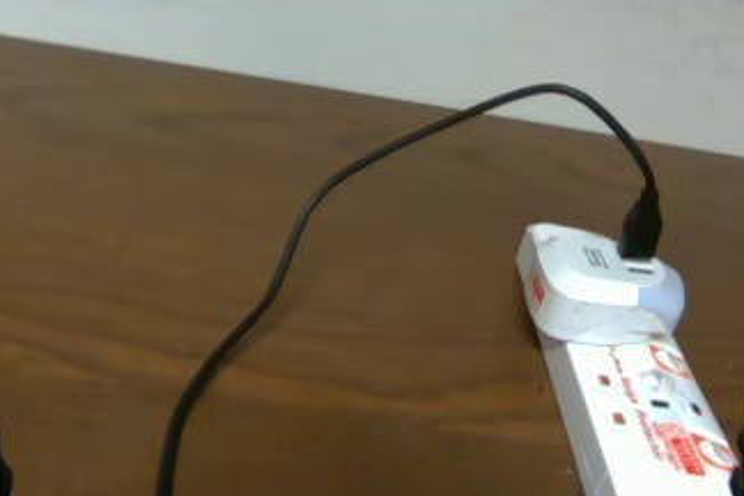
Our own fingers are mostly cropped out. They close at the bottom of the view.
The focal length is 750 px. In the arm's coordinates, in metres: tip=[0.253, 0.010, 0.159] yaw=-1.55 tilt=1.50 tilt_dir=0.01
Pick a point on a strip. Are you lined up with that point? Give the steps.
Strip: pixel (655, 446)
Spot straight below the gripper: below the picture
Offset right in the picture ≈ 0.138 m
Offset up in the picture ≈ 0.145 m
Picture right, in the arm's axes = (cos(yaw), sin(yaw)) = (cos(-1.55), sin(-1.55)) = (0.021, -1.000)
Picture up, in the arm's axes = (-sin(yaw), cos(yaw)) = (1.000, 0.021)
Move = offset right * picture right + offset up * picture up = 0.138 * (0.021, -1.000) + 0.145 * (1.000, 0.021) = (0.148, -0.135) m
New position = tip + move = (0.253, 0.010) + (0.148, -0.135) = (0.401, -0.125) m
Distance to move = sqrt(0.148^2 + (-0.135)^2) = 0.200 m
Lined up (within 0.02 m)? 0.200 >= 0.02, so no
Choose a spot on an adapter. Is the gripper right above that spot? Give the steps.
Adapter: pixel (595, 279)
Spot straight below the gripper: below the picture
Offset right in the picture ≈ 0.125 m
Offset up in the picture ≈ 0.215 m
Picture right, in the arm's axes = (cos(yaw), sin(yaw)) = (cos(-1.55), sin(-1.55)) = (0.021, -1.000)
Picture up, in the arm's axes = (-sin(yaw), cos(yaw)) = (1.000, 0.021)
Move = offset right * picture right + offset up * picture up = 0.125 * (0.021, -1.000) + 0.215 * (1.000, 0.021) = (0.218, -0.120) m
New position = tip + move = (0.253, 0.010) + (0.218, -0.120) = (0.471, -0.110) m
Distance to move = sqrt(0.218^2 + (-0.120)^2) = 0.249 m
Lined up (within 0.02 m)? 0.249 >= 0.02, so no
